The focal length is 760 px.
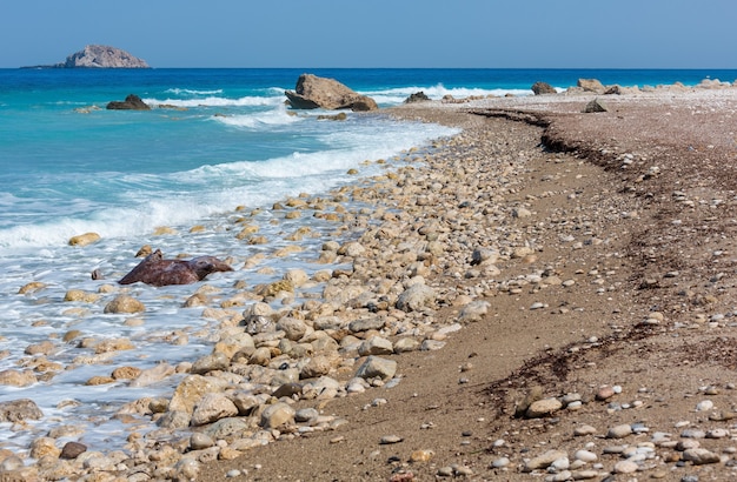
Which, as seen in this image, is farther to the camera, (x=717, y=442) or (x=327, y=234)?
(x=327, y=234)

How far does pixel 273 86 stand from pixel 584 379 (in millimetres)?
75783

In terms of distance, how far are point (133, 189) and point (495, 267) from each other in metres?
8.83

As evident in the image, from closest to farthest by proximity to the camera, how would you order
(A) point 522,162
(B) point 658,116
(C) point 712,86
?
(A) point 522,162 → (B) point 658,116 → (C) point 712,86

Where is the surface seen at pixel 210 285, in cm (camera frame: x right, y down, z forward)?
(-167, 47, 799)

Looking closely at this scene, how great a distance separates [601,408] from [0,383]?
4.20 m

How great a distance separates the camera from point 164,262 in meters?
8.34

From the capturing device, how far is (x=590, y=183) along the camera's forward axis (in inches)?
422

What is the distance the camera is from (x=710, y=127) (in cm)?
1505

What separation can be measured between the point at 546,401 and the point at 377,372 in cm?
152

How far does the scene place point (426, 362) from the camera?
5277 millimetres

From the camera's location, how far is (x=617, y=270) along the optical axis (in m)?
6.51

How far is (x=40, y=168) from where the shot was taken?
55.3 feet

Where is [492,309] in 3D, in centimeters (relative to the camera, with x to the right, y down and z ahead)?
(102, 57, 622)

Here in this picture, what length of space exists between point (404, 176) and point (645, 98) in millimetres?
18599

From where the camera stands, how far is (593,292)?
6.09m

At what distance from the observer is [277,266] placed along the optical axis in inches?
344

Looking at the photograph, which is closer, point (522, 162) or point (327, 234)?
point (327, 234)

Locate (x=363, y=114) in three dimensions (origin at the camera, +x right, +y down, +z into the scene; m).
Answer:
(-0.25, -5.90, 35.31)

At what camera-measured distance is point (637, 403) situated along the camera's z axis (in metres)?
3.57

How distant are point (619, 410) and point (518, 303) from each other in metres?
2.72

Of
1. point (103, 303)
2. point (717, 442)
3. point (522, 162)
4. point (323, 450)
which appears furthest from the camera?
point (522, 162)

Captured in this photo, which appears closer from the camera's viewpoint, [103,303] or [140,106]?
[103,303]
